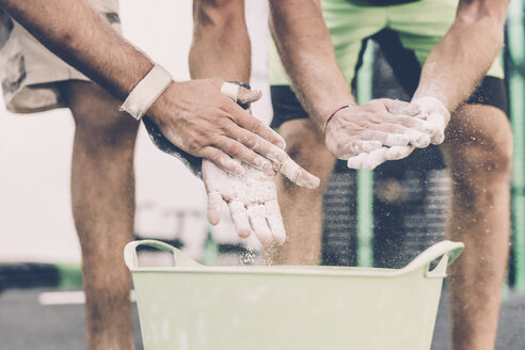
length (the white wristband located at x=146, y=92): 7.3 centimeters
